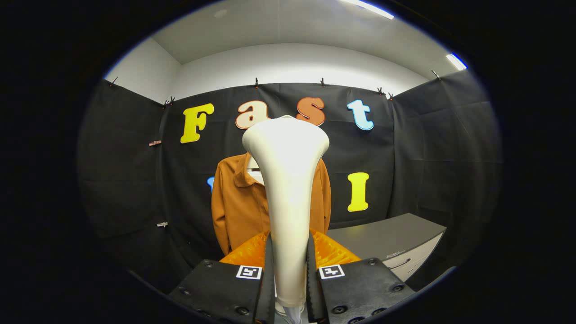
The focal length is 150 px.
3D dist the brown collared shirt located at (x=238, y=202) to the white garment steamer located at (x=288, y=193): 0.41 m.
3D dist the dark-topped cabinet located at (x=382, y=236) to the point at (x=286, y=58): 1.60 m.
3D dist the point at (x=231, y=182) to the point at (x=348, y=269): 0.48 m.
